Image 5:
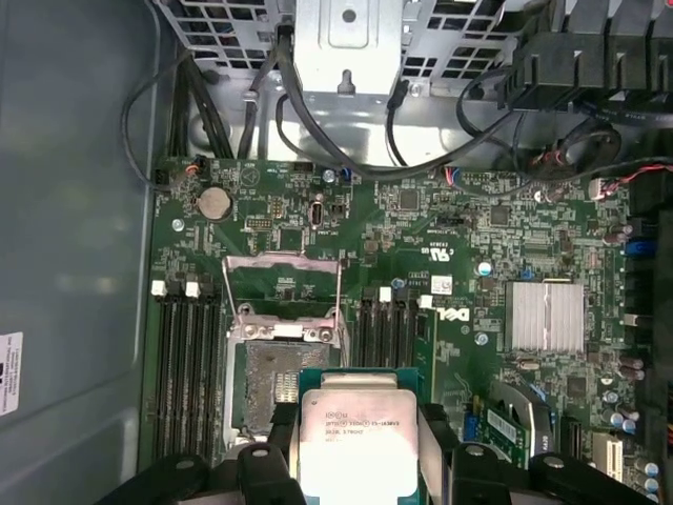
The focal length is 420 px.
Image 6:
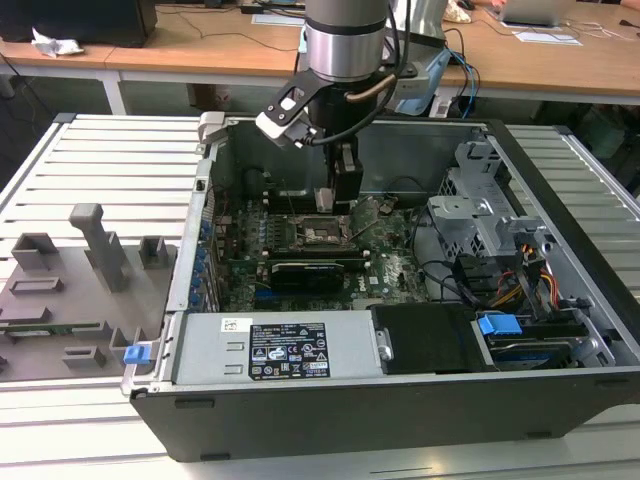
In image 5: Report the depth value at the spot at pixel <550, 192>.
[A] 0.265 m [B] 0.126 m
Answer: A
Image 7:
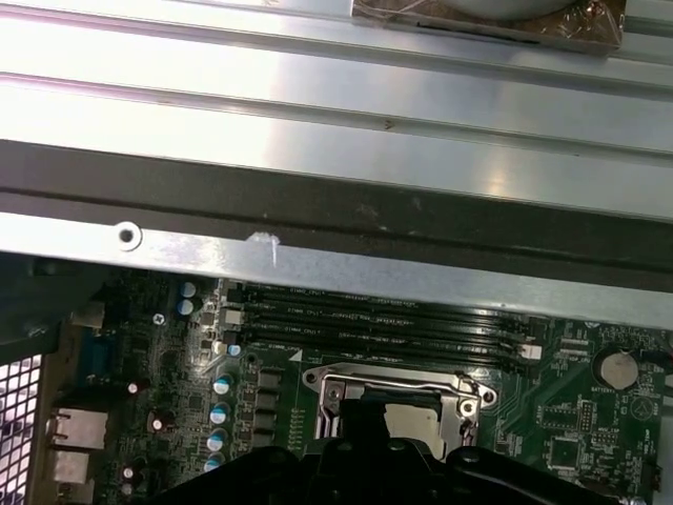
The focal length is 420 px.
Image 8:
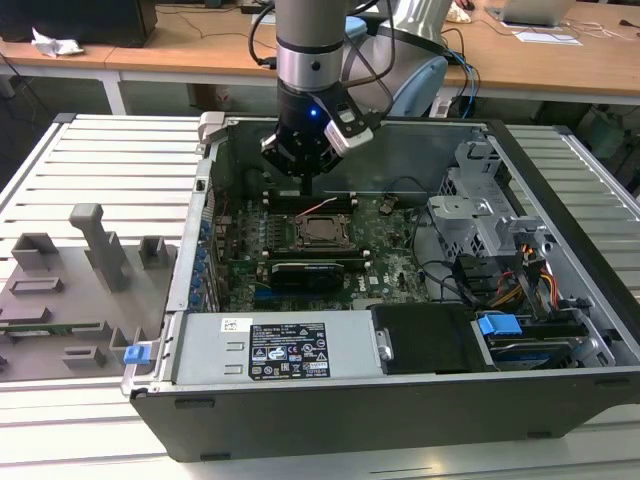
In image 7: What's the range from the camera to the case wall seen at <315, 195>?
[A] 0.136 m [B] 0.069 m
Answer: B
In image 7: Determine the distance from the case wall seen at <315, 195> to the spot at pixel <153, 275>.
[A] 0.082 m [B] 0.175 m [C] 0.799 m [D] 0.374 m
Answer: B
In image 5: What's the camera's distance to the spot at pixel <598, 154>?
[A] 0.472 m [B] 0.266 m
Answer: B
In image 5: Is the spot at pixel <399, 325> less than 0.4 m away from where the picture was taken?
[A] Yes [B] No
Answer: A
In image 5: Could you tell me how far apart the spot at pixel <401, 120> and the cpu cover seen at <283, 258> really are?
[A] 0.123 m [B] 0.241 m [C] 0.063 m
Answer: A
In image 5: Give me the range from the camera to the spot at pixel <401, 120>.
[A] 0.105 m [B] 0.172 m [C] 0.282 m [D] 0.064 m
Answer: C
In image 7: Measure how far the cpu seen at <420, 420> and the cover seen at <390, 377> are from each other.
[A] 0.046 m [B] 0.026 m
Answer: B
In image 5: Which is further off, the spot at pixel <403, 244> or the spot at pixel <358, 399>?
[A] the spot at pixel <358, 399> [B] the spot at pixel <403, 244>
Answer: B
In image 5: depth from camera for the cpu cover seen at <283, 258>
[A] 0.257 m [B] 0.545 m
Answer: A
